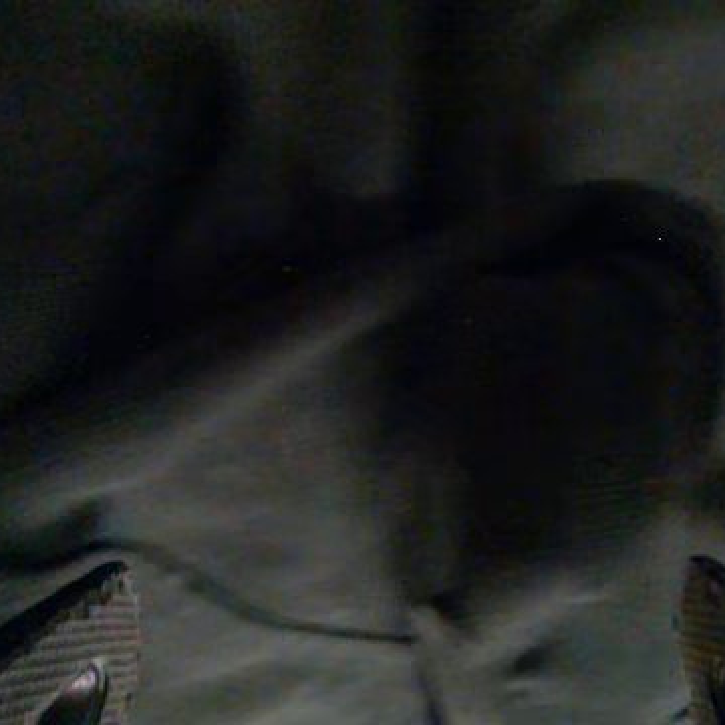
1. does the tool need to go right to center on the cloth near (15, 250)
nope
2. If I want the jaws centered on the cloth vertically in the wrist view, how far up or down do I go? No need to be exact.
up 43 millimeters
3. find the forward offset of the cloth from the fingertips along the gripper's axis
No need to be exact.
approx. 30 millimeters
